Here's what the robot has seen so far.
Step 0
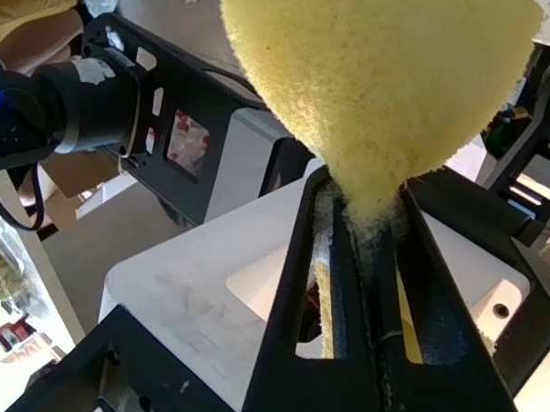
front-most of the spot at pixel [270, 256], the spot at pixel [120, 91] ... The spot at pixel [270, 256].
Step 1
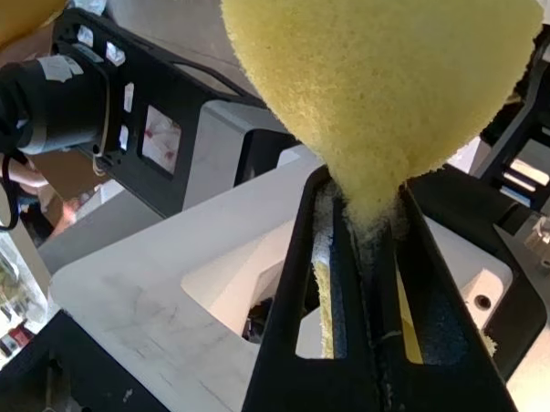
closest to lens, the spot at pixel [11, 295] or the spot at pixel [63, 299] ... The spot at pixel [63, 299].
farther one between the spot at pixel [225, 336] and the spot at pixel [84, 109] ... The spot at pixel [84, 109].
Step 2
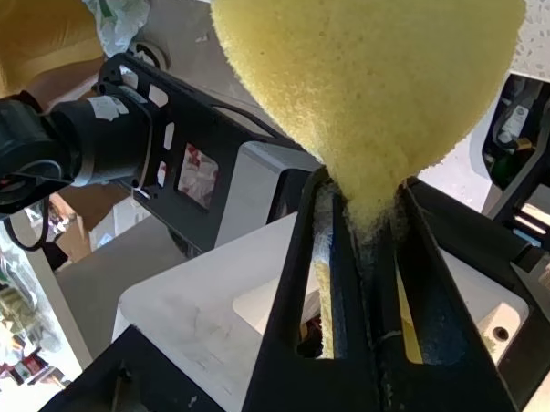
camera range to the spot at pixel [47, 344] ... 170.0 cm.
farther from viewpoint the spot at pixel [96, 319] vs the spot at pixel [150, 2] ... The spot at pixel [150, 2].
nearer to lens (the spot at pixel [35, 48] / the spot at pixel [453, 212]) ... The spot at pixel [453, 212].
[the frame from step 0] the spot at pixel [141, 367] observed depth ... 27.5 cm.
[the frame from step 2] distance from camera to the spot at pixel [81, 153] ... 57.2 cm.
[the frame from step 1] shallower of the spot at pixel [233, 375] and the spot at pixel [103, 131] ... The spot at pixel [233, 375].
